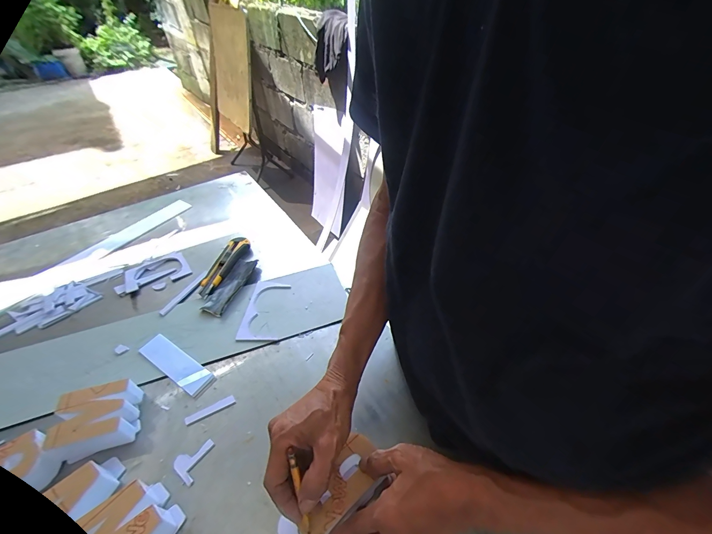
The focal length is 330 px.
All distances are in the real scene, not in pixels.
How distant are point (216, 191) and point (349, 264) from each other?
81.1 cm

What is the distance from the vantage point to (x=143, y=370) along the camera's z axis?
1.644 ft

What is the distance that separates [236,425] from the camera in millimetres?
446

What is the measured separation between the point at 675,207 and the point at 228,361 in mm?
538

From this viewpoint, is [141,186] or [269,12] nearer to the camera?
[269,12]

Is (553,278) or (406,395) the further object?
(406,395)

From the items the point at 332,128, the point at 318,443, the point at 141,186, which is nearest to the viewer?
the point at 318,443

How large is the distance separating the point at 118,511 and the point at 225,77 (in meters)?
2.510

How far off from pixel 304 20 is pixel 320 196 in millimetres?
854

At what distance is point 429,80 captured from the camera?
0.835 ft

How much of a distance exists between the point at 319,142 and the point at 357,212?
65.7cm

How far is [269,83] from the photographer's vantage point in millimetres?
2366

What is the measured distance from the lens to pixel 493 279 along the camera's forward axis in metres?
0.259

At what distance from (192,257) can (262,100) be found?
2041 mm

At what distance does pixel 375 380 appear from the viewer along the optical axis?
0.487m

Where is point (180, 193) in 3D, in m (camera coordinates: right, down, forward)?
(-0.461, -0.193, 0.864)

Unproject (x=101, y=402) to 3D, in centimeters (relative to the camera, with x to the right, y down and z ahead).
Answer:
(-33.2, 17.7, 42.9)

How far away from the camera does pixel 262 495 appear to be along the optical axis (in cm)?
39.0

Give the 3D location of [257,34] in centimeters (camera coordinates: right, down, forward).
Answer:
(-61.7, -145.2, 205.2)

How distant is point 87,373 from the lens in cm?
49.9

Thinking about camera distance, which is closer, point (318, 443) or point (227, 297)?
point (318, 443)

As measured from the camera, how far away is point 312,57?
1.653 metres

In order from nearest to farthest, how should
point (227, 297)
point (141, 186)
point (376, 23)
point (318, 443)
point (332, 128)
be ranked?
point (376, 23), point (318, 443), point (227, 297), point (332, 128), point (141, 186)
